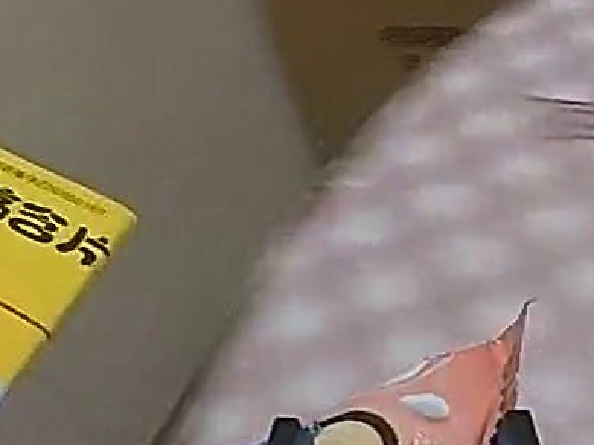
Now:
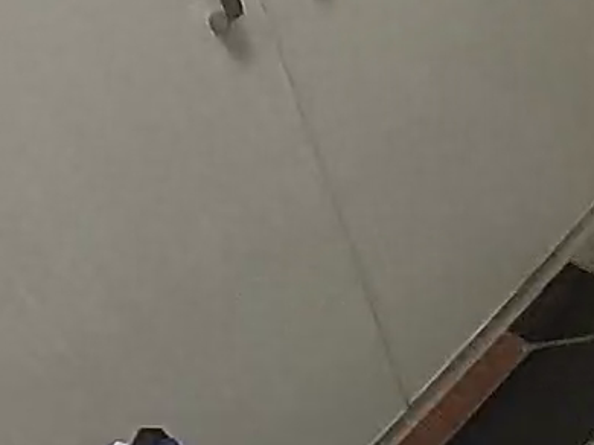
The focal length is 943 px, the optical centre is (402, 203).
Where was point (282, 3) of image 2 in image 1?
out of view
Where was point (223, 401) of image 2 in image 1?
out of view
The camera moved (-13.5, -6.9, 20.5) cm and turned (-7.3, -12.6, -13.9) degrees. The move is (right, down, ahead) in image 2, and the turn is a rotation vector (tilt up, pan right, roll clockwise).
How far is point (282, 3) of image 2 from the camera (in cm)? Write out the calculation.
Match in image 1: out of view, so can't triangulate
Depth by eye ≈ 56.6 cm
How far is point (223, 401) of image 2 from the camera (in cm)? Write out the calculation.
Match in image 1: out of view, so can't triangulate
Depth by eye ≈ 66.8 cm
